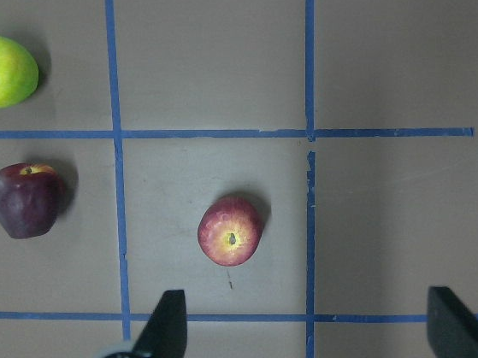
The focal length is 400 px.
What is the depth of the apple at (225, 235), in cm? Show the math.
True size ≈ 7.4 cm
Edge pixels: (206, 255), (253, 208)
Apparent size = √((253 − 206)² + (255 − 208)²) = 66 px
Depth = focal length × true size ÷ apparent size = 400 × 7.4 ÷ 66 = 44.8 cm
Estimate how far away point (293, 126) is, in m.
0.486
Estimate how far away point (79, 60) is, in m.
0.483
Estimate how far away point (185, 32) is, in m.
0.476
